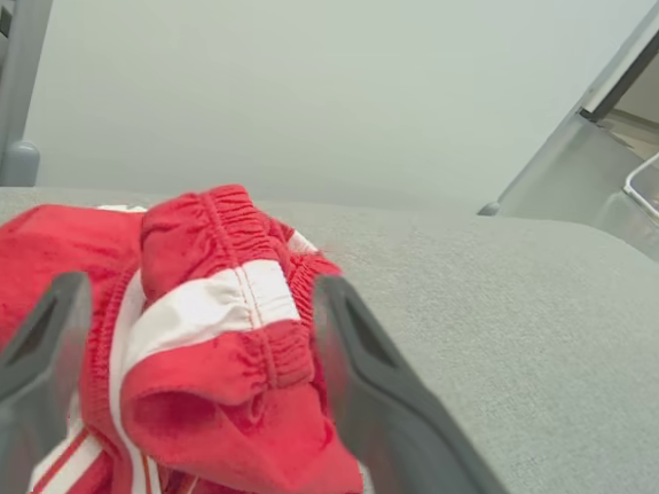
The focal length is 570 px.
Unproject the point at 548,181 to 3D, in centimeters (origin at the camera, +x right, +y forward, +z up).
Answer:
(89.4, 266.7, 27.7)

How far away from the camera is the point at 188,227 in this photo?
7.77 inches

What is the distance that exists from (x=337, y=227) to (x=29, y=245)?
353 mm

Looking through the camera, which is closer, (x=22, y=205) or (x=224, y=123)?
(x=22, y=205)

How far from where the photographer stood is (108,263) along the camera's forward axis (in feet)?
0.702

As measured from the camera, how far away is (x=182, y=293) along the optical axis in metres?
0.178

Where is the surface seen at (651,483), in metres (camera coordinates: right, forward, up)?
(0.225, 0.464, -0.169)

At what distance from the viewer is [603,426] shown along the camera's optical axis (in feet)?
1.594

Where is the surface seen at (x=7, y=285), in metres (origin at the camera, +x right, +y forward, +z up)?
(-0.128, 0.203, -0.016)

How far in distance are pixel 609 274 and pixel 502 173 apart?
0.435m

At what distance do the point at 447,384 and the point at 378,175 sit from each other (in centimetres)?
61.5

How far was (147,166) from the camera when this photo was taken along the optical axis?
2.388 feet

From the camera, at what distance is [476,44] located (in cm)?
90.5

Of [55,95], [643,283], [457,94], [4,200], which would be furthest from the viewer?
[457,94]

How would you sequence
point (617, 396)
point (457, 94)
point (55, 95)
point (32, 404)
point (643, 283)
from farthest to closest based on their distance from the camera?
point (457, 94), point (643, 283), point (55, 95), point (617, 396), point (32, 404)

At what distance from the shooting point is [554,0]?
92.5 centimetres

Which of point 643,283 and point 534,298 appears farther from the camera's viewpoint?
point 643,283

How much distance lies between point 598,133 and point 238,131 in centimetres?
360.6

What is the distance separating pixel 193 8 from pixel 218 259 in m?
0.521

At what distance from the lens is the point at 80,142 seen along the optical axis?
2.130 feet

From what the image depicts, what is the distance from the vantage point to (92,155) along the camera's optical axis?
669 millimetres

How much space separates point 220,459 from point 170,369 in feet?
0.139
